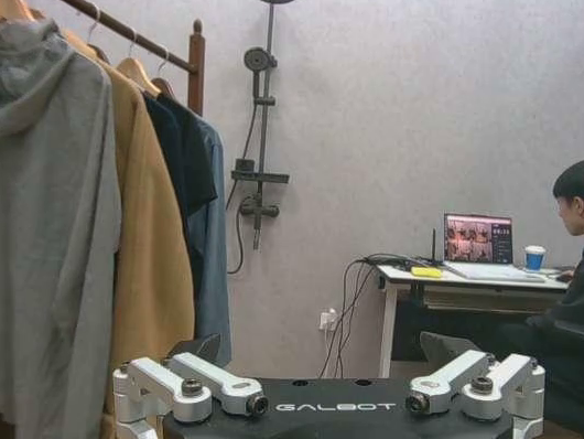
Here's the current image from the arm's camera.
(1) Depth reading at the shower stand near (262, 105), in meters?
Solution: 2.10
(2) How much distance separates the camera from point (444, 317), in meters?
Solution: 2.01
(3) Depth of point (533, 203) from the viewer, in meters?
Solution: 2.19
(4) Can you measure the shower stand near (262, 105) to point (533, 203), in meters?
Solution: 1.45
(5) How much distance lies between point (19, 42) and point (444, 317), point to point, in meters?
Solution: 1.90
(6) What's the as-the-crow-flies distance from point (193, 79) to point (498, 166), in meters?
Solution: 1.59
